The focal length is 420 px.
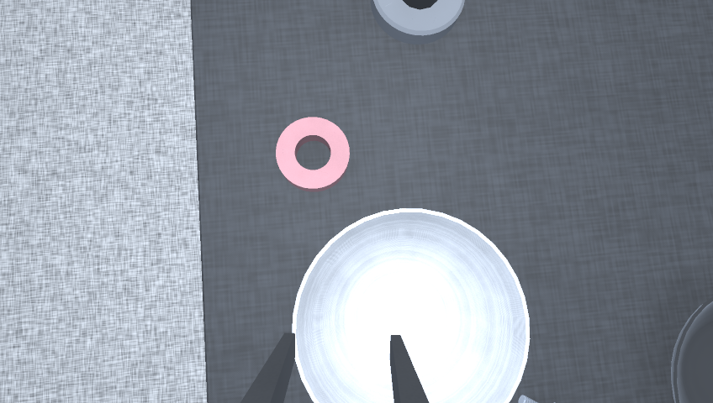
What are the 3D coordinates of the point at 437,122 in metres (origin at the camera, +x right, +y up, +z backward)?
(0.078, 0.075, -0.402)

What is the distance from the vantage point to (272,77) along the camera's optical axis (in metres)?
0.40

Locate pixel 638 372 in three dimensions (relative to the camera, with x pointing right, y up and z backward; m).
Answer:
(0.256, -0.155, -0.381)

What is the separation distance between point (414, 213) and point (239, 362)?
19.9 cm

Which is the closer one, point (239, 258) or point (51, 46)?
point (239, 258)

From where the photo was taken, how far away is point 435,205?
1.284 ft

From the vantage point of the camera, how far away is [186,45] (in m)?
1.08

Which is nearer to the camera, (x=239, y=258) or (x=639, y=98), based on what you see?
(x=239, y=258)

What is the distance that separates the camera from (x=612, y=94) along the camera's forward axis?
16.37 inches

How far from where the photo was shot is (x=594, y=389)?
1.237 ft

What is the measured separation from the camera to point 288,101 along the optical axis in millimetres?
397

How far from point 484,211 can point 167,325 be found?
867 mm

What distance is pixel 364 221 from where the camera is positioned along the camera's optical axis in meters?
0.33

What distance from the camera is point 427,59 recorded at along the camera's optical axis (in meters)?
0.41

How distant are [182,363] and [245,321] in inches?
28.97

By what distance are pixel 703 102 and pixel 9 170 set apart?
4.356ft
